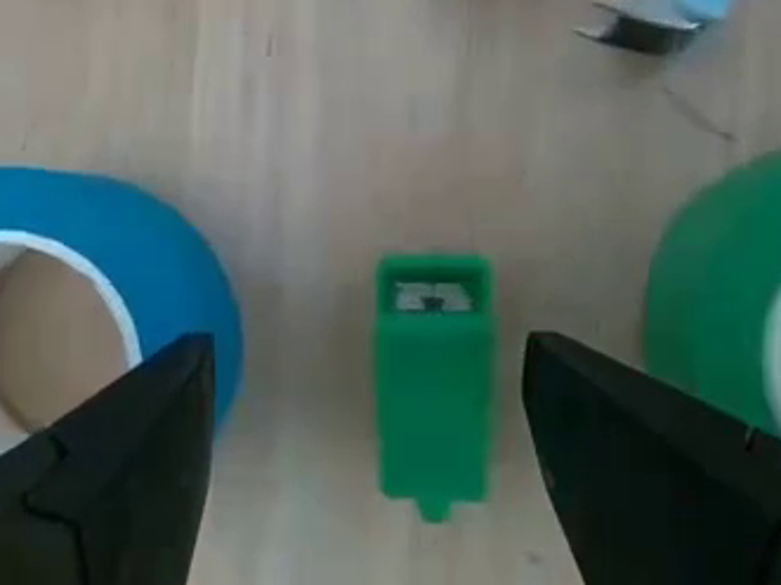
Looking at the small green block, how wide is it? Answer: 0.6 inches
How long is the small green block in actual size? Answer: 1.6 inches
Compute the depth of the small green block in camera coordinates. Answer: 4.2 inches
